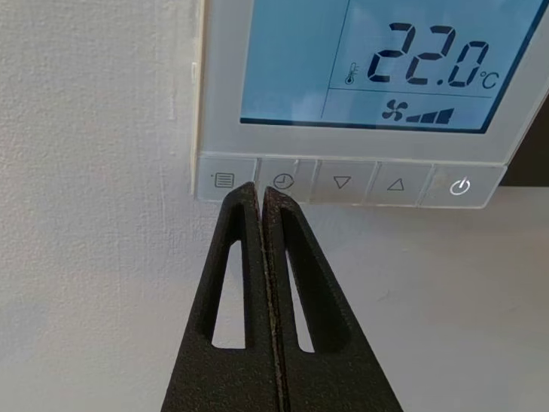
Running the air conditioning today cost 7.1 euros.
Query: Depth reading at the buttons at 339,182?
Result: 13.6 centimeters
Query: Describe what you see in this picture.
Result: Two dark gripper fingers point up at a light-coloured thermostat panel with a lit blue screen, mounted on a white wall.
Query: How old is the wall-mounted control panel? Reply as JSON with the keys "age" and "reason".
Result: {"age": null, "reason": "I can't tell the panel's age from a photo."}
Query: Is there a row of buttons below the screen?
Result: Yes, there is.
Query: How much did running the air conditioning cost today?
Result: 7.1 euros
